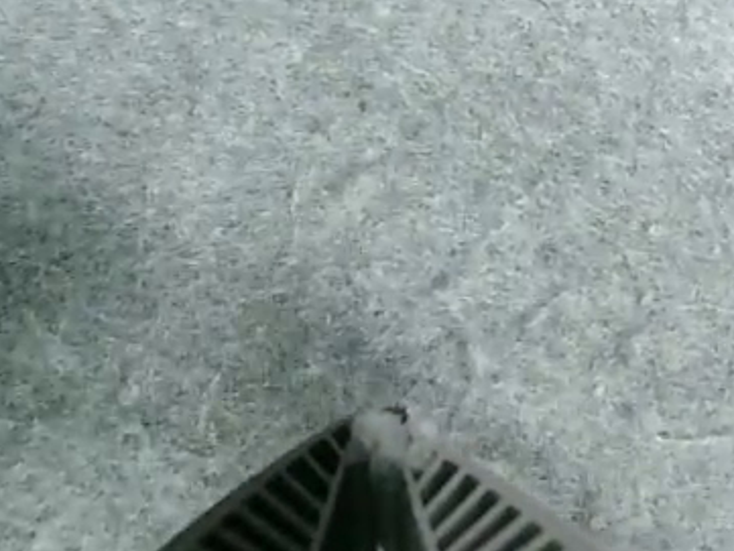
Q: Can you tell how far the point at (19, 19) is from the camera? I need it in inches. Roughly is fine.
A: Roughly 10 inches
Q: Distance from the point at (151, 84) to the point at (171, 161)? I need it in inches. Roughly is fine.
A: Roughly 1 inch
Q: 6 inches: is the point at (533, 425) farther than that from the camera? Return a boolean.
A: True
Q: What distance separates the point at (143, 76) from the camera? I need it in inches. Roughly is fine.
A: Roughly 10 inches
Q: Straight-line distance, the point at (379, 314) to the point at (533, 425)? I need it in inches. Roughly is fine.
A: Roughly 2 inches
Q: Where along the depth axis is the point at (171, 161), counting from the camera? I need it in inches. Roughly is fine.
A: Roughly 9 inches
